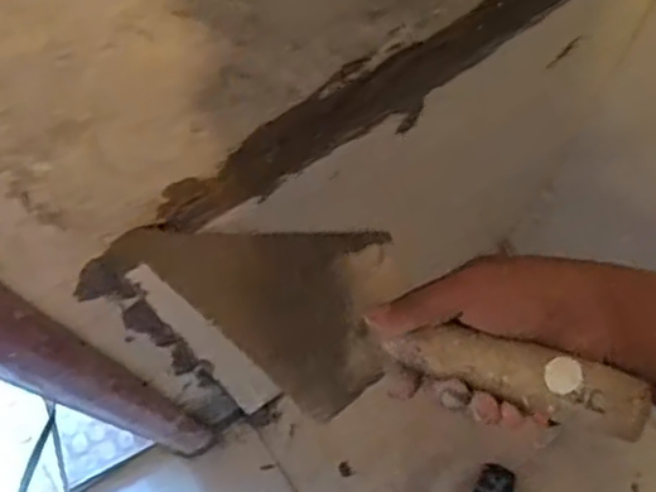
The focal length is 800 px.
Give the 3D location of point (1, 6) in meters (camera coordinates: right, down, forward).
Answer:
(-0.135, -0.099, 0.330)

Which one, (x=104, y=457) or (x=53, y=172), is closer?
(x=53, y=172)

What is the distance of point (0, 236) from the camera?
0.49m

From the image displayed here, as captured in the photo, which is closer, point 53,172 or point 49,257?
point 53,172

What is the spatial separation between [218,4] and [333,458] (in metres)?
1.10

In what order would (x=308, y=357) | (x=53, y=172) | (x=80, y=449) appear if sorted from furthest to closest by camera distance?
(x=80, y=449) → (x=308, y=357) → (x=53, y=172)

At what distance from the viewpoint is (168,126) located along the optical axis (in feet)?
1.66

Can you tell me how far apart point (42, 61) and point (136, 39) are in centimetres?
5.7

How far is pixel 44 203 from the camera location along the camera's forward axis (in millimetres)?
487

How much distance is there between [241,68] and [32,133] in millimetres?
140

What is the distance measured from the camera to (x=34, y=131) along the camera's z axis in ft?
1.36

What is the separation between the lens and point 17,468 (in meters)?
1.40

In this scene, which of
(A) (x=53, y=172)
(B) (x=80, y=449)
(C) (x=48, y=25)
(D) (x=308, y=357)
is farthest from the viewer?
(B) (x=80, y=449)

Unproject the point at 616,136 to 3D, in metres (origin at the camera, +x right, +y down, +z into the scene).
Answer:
(0.393, -0.149, 1.086)

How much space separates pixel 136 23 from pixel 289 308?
0.21 metres

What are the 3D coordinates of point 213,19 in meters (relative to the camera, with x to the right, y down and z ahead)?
(-0.063, -0.124, 0.439)

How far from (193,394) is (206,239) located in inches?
23.17

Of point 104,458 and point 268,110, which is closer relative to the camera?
point 268,110

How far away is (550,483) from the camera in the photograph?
1.38m

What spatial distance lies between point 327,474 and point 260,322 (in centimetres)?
92.6

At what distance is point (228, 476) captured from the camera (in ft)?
4.55

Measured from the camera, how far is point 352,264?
20.82 inches

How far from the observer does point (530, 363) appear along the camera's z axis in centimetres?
41.2
